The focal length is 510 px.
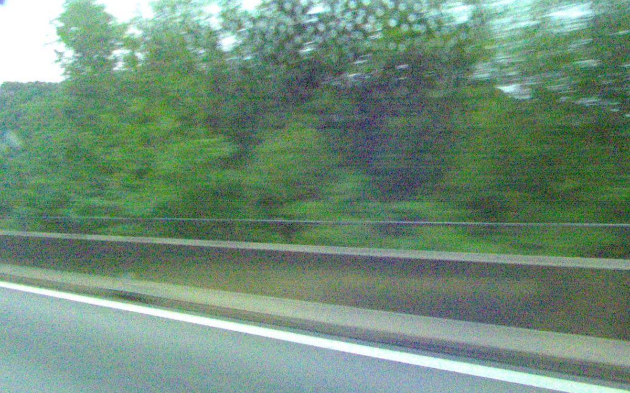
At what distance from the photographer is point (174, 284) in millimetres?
9406

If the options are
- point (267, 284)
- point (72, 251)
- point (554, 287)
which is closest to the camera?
point (554, 287)

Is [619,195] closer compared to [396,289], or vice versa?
[396,289]

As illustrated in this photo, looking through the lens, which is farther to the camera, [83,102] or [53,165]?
[83,102]

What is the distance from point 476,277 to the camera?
5.70m

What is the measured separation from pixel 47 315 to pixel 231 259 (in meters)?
2.56

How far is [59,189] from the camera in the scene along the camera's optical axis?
83.6 ft

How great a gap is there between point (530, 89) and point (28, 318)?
1230 cm

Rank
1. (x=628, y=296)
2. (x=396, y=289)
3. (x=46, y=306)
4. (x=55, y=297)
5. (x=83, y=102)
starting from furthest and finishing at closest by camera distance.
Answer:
1. (x=83, y=102)
2. (x=55, y=297)
3. (x=46, y=306)
4. (x=396, y=289)
5. (x=628, y=296)

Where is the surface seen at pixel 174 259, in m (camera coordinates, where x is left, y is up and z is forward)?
(2.40, -1.06, 9.41)

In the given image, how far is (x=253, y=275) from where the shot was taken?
8.12 metres

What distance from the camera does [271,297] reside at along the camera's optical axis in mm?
7834

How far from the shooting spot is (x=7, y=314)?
7.95m

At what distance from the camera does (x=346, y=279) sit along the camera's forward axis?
22.6ft

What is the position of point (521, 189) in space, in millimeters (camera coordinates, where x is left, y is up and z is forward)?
(-6913, 221, 16520)

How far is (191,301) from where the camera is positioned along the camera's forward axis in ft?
26.3

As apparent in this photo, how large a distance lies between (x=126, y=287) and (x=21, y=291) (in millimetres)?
2265

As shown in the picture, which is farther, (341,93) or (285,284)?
(341,93)

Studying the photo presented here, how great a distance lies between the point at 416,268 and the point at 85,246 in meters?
7.79

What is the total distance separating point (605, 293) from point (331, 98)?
2013 cm

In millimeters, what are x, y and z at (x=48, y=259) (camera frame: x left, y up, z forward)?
(5879, -1367, 12464)

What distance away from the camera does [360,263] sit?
678 centimetres

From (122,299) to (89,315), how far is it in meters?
1.27
